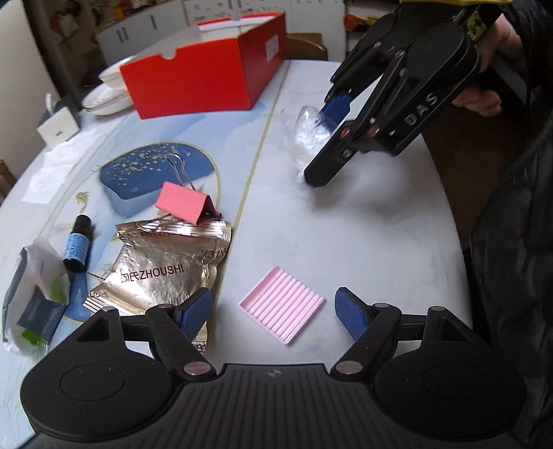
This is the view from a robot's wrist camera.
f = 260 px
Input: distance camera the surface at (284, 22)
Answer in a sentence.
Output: The estimated depth of the surface at (284, 22) from the camera is 38.8 cm.
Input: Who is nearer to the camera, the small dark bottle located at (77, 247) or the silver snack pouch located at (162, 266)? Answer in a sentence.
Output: Between the small dark bottle located at (77, 247) and the silver snack pouch located at (162, 266), the one more in the foreground is the silver snack pouch.
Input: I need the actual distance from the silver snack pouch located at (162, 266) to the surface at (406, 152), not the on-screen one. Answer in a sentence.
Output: A string stretched from the silver snack pouch located at (162, 266) to the surface at (406, 152) would measure 26.7 cm.
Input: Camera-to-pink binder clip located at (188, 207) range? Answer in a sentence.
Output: The camera sees the pink binder clip located at (188, 207) at a depth of 19.9 cm.
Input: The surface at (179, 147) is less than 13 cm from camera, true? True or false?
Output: false
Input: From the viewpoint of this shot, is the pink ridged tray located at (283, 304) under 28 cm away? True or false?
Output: true
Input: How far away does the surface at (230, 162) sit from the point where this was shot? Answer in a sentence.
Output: The depth of the surface at (230, 162) is 27.0 cm.
